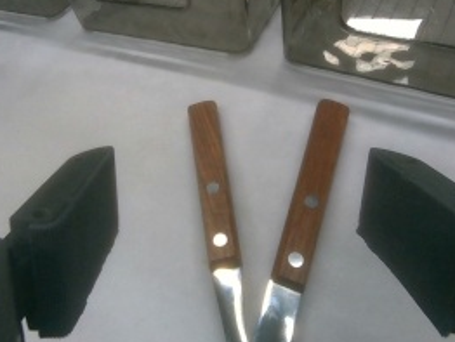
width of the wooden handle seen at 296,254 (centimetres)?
1.4 centimetres

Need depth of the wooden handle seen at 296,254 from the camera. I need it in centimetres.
14.8 centimetres

